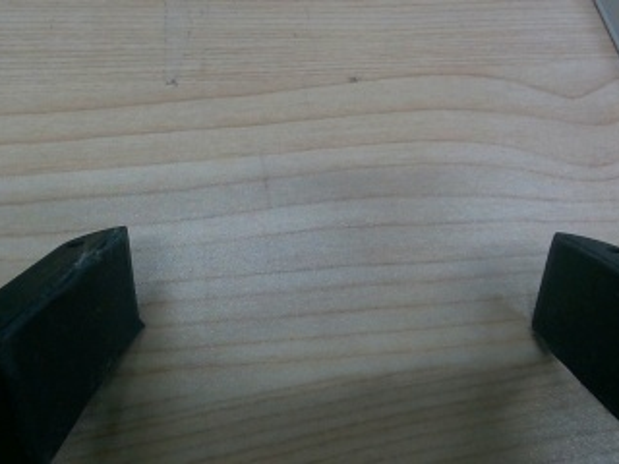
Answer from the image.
The 3D distance between the spot at pixel (608, 87) and the spot at pixel (277, 424) comes to 13.9 cm.
The spot at pixel (329, 372) is at a depth of 9.4 cm.
Out of the spot at pixel (138, 22) and the spot at pixel (167, 207), closest to the camera is the spot at pixel (167, 207).
The distance between the camera and the spot at pixel (167, 240) comes out to 10.6 cm.
Of the spot at pixel (608, 87) and the spot at pixel (277, 424), the one sitting further away is the spot at pixel (608, 87).
From the viewpoint of this photo, the spot at pixel (308, 387) is 9.2 cm away.
